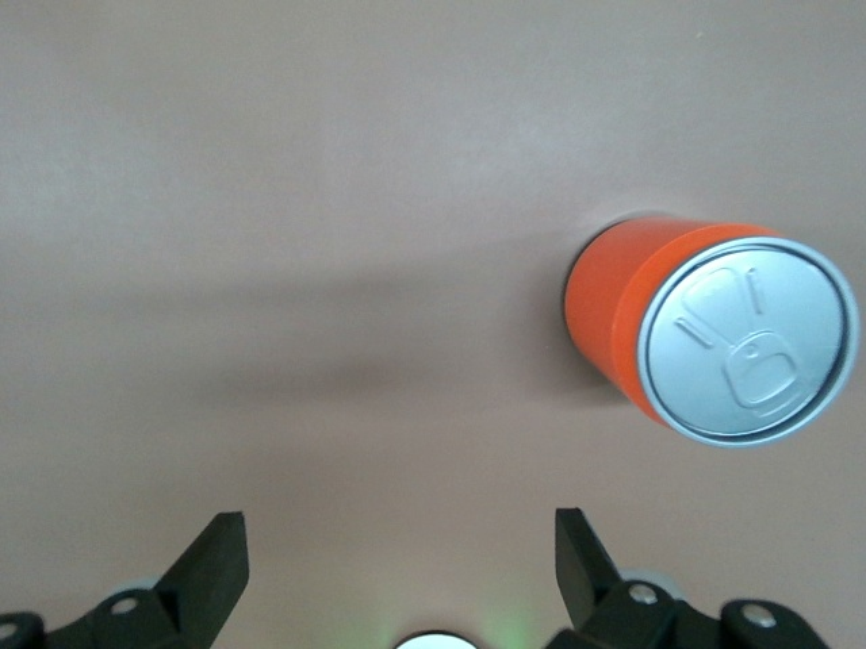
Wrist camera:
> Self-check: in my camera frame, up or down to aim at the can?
Up.
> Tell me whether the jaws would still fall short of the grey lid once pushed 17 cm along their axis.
Yes.
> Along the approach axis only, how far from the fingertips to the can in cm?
22.5 cm.
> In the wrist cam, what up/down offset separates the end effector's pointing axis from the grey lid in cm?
Up 3.0 cm.
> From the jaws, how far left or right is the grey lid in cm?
Right 24.6 cm.
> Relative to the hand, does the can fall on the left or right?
Right.
